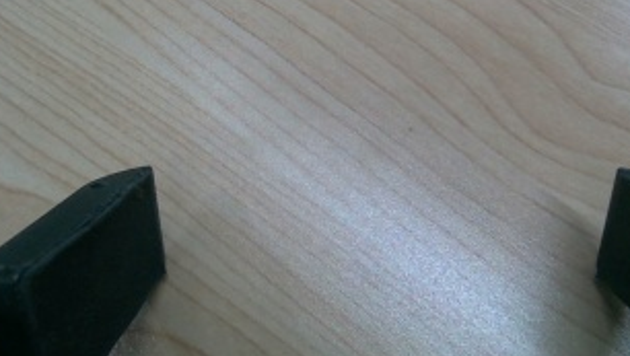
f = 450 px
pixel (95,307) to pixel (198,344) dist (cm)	2.9
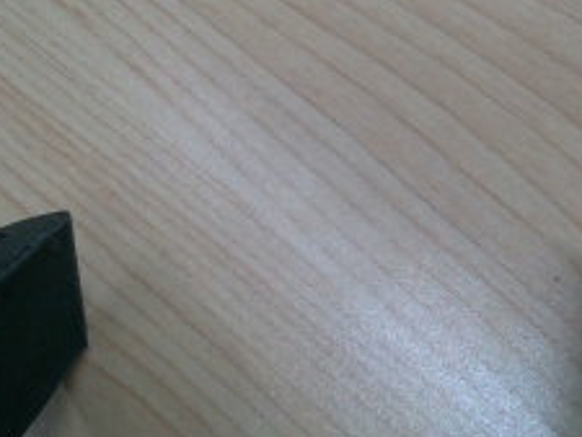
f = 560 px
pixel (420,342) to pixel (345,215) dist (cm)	2.6
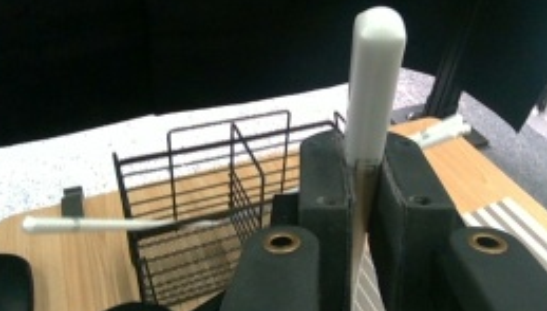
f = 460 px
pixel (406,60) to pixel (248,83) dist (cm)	61.7
